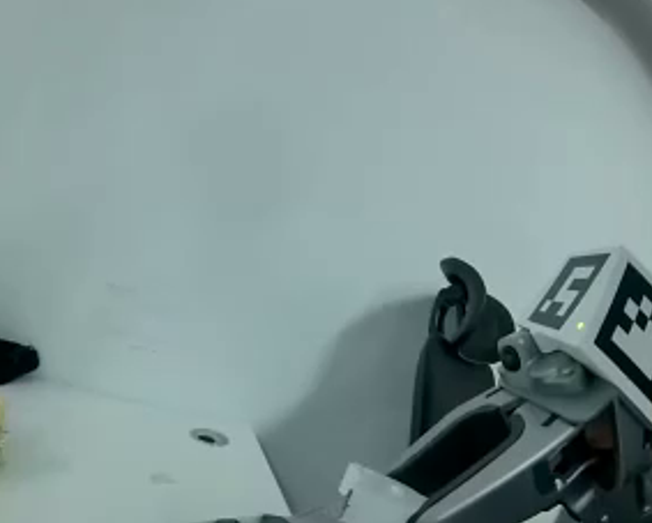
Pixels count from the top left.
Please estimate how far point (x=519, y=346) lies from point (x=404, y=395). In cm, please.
~60.2 cm
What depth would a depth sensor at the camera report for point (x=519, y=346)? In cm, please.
~20.1 cm
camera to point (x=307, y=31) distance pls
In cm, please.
~74.1 cm
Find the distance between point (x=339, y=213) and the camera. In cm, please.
~72.5 cm
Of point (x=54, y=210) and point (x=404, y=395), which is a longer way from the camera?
point (x=404, y=395)
